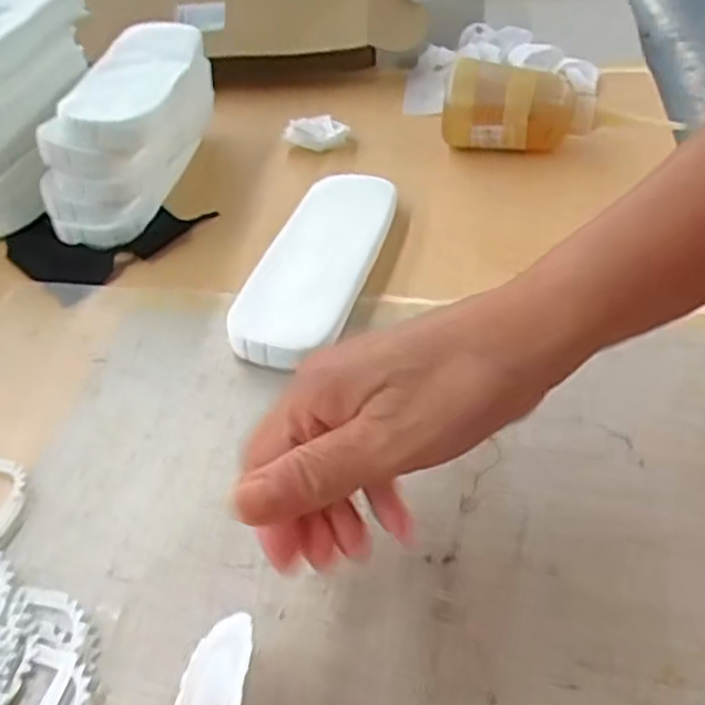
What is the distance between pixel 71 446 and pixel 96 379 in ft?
0.17

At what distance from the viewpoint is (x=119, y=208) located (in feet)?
1.66

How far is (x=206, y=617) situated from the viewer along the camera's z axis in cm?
30.7

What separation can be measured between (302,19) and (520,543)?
0.59 meters

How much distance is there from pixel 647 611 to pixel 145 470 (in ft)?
0.79

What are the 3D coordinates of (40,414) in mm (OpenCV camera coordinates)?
(-175, 35, 406)

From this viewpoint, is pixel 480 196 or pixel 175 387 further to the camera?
pixel 480 196

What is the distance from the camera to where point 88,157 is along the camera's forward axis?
0.48 metres

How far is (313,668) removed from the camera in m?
0.29

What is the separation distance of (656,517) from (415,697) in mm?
136

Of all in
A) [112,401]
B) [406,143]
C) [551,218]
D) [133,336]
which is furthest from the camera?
[406,143]

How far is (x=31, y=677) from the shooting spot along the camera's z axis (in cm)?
29.2

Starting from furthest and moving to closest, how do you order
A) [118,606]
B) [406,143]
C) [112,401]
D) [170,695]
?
[406,143] → [112,401] → [118,606] → [170,695]

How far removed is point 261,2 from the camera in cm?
72.2

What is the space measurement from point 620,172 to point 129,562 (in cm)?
44.3

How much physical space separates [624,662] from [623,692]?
0.01 meters

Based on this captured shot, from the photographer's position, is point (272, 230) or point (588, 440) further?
point (272, 230)

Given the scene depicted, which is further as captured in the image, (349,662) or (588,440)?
(588,440)

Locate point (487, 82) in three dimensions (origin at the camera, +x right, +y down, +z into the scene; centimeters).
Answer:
(10.1, -20.3, 54.4)

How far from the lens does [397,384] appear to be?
0.25m

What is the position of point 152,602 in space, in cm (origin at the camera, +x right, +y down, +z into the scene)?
(-8.7, 10.8, 31.4)

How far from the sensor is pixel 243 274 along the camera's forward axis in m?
0.49

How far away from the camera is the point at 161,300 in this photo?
0.47m
